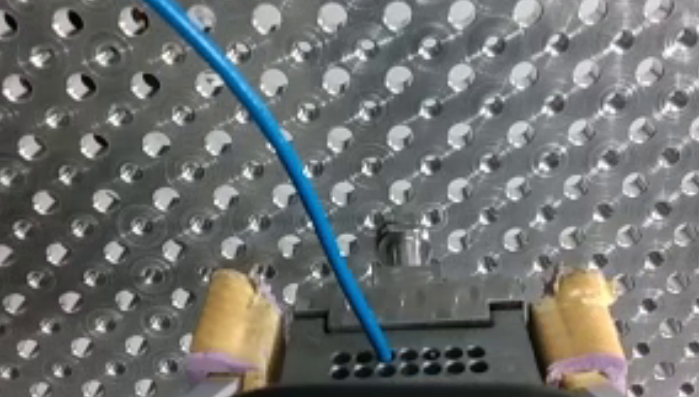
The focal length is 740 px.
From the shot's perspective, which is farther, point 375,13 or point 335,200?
point 335,200

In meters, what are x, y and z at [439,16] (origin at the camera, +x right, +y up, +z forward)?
(0.028, 0.056, 0.226)

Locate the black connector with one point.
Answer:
(454, 329)

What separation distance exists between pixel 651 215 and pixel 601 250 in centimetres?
2.1

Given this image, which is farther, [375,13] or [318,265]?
[318,265]

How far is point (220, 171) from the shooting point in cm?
25.1

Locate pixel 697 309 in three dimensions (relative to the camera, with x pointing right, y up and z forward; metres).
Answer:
(0.130, -0.041, 0.270)

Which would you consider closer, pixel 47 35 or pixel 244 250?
pixel 47 35

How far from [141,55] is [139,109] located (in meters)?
0.02

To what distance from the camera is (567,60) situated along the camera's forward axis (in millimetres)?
231

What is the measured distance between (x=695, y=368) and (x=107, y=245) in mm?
225

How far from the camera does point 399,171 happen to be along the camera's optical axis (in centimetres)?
24.9

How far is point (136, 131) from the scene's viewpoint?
246 millimetres

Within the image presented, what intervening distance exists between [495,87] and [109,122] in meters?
0.12

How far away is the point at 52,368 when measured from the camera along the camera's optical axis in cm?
29.0

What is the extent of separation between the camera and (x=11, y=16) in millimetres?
231

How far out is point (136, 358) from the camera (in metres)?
0.29

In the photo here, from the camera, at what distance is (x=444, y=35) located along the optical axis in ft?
0.75
